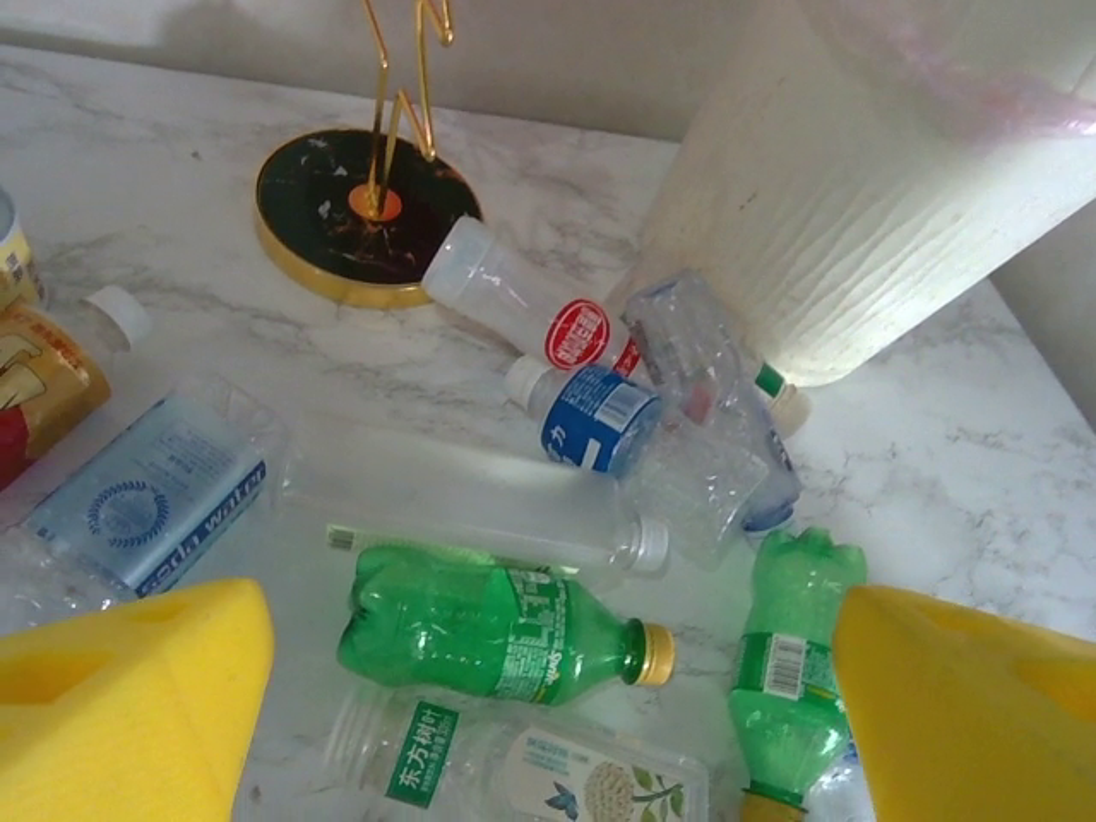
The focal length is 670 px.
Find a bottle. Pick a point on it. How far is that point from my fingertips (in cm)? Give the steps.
Where the fingertips would meet: pixel (552, 617), depth: about 9.5 cm
Bottle: pixel (504, 632), depth: about 29.5 cm
Ahead = object depth - fingertip depth = 29.5 - 9.5 = 20.0 cm
Right of the fingertips: about -1.9 cm
Down from the fingertips: about 6.9 cm
Distance = sqrt(ahead^2 + right^2 + down^2) = sqrt(20.0^2 + (-1.9)^2 + 6.9^2) = 21.2 cm
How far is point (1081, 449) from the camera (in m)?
0.611
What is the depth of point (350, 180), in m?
0.464
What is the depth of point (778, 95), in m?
0.384
